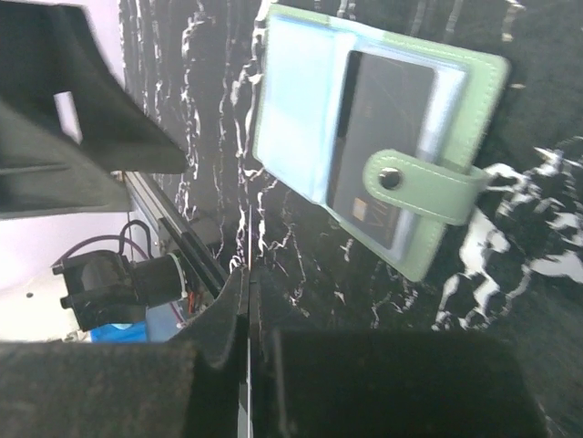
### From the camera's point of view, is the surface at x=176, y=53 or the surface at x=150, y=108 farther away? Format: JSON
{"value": "surface at x=150, y=108"}

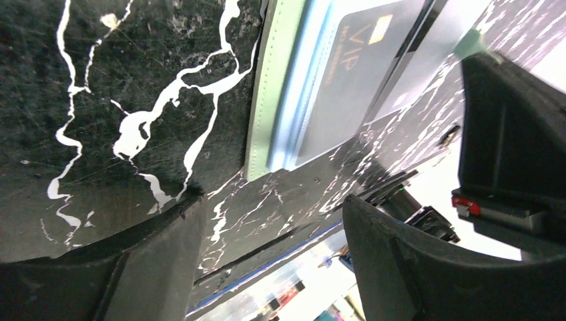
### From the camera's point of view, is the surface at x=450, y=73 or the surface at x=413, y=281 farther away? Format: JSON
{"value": "surface at x=450, y=73"}

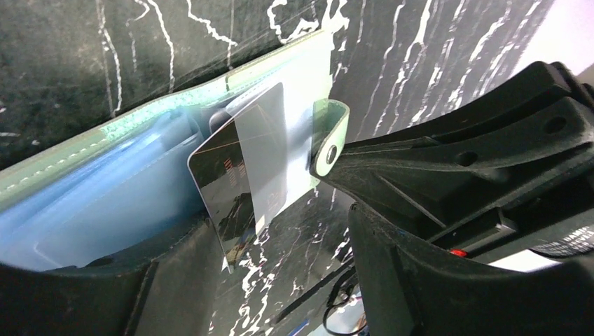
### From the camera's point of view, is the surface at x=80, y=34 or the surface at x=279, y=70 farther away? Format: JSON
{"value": "surface at x=279, y=70"}

